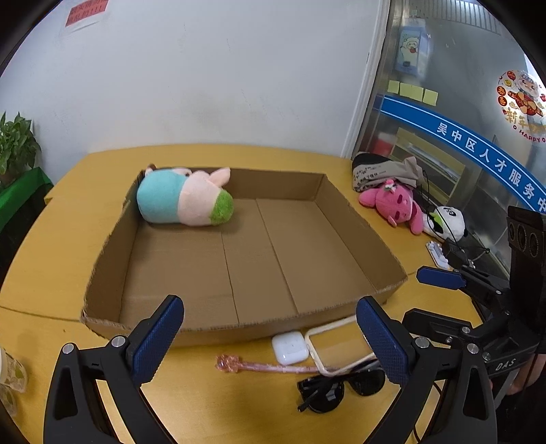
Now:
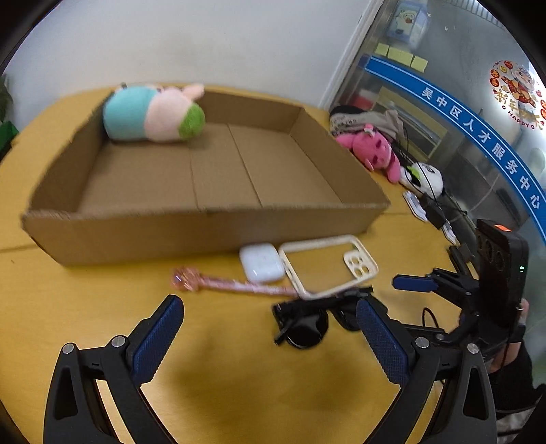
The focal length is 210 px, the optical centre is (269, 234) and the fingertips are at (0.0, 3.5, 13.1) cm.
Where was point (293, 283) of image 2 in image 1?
[316, 363]
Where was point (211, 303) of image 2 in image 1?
[248, 380]
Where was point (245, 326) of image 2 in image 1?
[274, 397]
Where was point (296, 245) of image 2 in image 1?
[320, 328]
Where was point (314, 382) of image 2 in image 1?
[328, 437]
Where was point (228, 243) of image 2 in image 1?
[261, 334]
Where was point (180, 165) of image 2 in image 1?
[215, 252]
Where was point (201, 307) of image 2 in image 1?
[240, 383]
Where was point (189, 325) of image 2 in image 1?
[230, 396]
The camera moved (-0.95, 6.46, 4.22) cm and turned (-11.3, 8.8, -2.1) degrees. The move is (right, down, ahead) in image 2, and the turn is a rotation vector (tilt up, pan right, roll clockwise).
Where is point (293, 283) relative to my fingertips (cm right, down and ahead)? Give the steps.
In image 1: (316, 363)
Lens distortion: too large to triangulate
Estimated depth ≈ 21.6 cm
Right of the camera = (x - centre x) × depth / focal length = (293 - 269) × 21.6 / 210 = 2.5 cm
Down from the camera = (y - centre y) × depth / focal length = (283 - 234) × 21.6 / 210 = 5.0 cm
Offset = (right, down, depth) - fingertips = (2.5, 5.0, 21.6) - (0.0, 3.5, 13.1) = (2.5, 1.5, 8.5) cm
Would closing now pinch that exact spot? no
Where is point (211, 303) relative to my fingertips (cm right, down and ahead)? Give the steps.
In image 1: (248, 380)
Lens distortion: too large to triangulate
Estimated depth ≈ 18.9 cm
Right of the camera ≈ -5.6 cm
Down from the camera ≈ 6.5 cm
Offset = (right, down, depth) - fingertips = (-5.6, 6.5, 18.9) - (0.0, 3.5, 13.1) = (-5.6, 3.0, 5.8) cm
Would closing now pinch that exact spot? no
